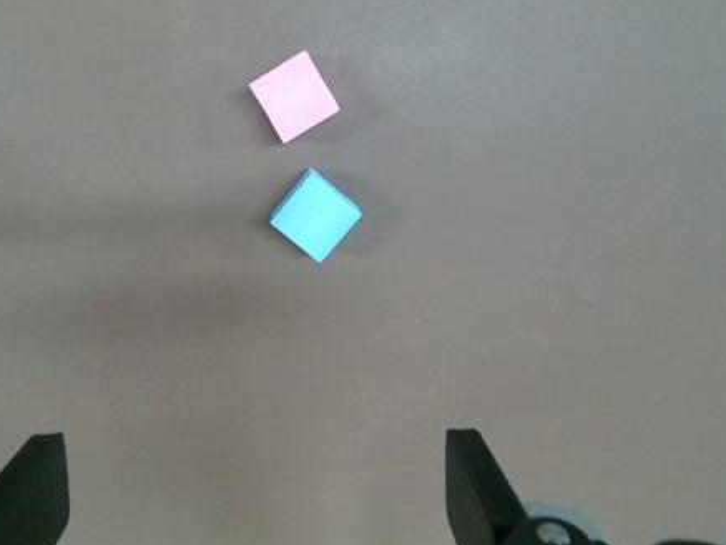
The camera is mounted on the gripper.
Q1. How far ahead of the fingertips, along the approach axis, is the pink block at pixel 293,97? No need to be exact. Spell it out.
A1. Four hundred twenty-four millimetres

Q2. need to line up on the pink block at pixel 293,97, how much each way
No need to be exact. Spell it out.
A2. Nine millimetres to the right, one hundred ten millimetres up

